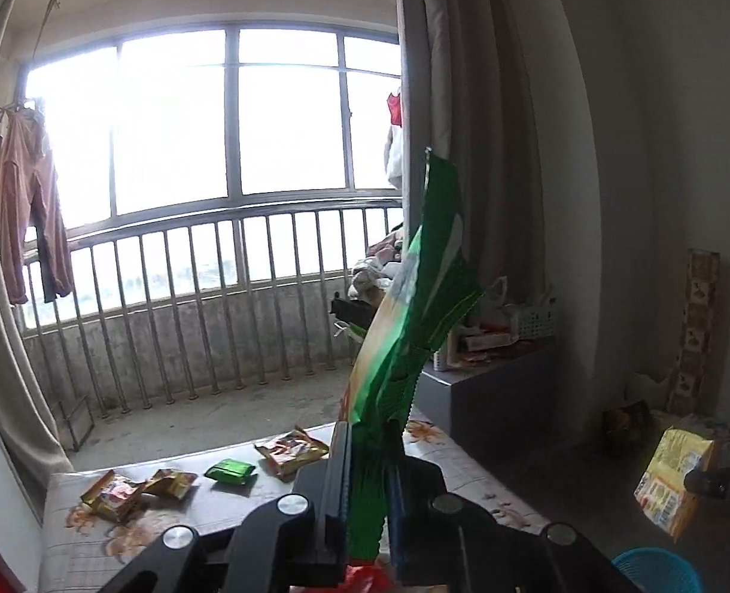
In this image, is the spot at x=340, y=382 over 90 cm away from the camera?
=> yes
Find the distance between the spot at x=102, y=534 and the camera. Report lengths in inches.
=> 13.7
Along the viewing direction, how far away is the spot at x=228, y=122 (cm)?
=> 205.5
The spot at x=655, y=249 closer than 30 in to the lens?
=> no
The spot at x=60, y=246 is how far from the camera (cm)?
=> 143.8
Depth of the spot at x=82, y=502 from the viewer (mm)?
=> 408
